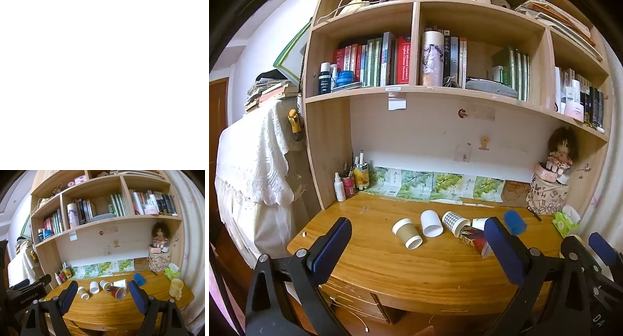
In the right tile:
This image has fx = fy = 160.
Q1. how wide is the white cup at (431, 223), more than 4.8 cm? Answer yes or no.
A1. yes

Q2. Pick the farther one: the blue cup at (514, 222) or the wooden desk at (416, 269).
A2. blue cup

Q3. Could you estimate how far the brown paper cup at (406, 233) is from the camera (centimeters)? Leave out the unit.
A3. 44.0

